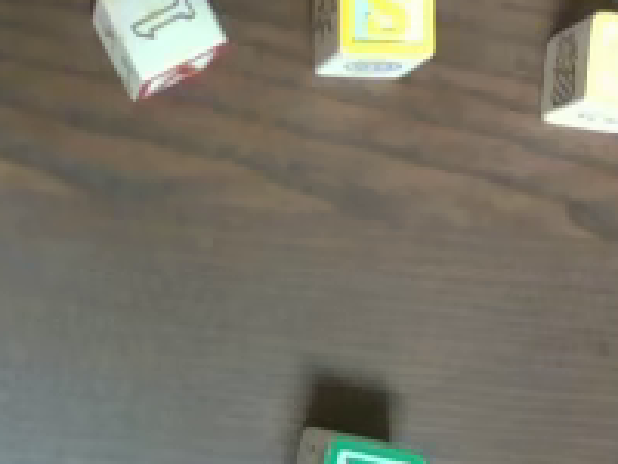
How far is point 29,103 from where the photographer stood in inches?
12.38

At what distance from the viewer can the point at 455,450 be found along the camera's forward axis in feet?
1.123

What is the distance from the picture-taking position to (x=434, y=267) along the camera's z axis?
0.346 m

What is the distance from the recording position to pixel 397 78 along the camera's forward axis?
34.8 centimetres

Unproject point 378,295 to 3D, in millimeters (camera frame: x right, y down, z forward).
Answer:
(21, 21, 340)

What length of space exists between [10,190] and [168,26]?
0.238 ft

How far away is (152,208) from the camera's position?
322 mm

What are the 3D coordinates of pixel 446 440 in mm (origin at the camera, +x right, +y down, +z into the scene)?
(43, 68, 342)

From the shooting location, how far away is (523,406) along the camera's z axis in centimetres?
35.0

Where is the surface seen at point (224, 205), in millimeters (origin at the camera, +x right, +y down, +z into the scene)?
(-29, -9, 329)

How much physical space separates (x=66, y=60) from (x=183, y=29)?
46mm

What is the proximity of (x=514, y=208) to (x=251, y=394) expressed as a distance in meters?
0.109

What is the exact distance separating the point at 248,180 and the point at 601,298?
12.6cm

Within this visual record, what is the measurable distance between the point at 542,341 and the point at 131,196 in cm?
14.5

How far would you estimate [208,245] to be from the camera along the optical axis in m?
0.326

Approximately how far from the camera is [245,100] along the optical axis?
334 millimetres

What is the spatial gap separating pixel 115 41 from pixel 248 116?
55 millimetres

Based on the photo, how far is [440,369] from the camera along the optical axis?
0.343 meters
